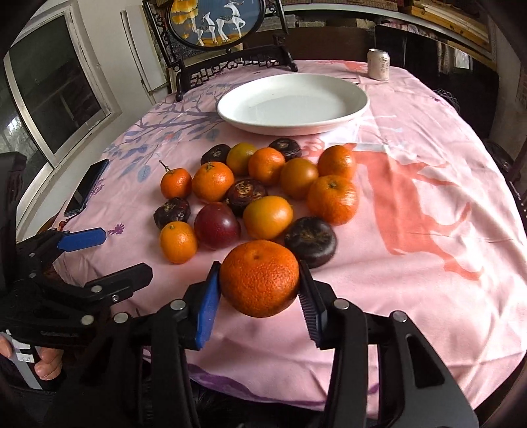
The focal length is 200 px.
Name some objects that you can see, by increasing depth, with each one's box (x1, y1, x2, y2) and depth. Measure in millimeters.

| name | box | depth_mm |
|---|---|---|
| yellow-orange citrus fruit | [219, 240, 299, 318] | 92 |
| yellow-orange citrus fruit | [307, 175, 359, 225] | 149 |
| yellow-orange citrus fruit | [243, 196, 293, 240] | 154 |
| yellow-orange citrus fruit | [159, 221, 198, 264] | 154 |
| yellow-orange citrus fruit | [318, 145, 357, 180] | 171 |
| yellow-orange citrus fruit | [280, 158, 319, 200] | 176 |
| yellow-orange citrus fruit | [192, 162, 235, 202] | 189 |
| yellow-orange citrus fruit | [248, 147, 285, 186] | 192 |
| yellow-orange citrus fruit | [160, 162, 192, 200] | 207 |
| yellow-orange citrus fruit | [226, 142, 257, 176] | 208 |
| white oval plate | [217, 73, 369, 136] | 316 |
| beverage can | [367, 49, 390, 81] | 342 |

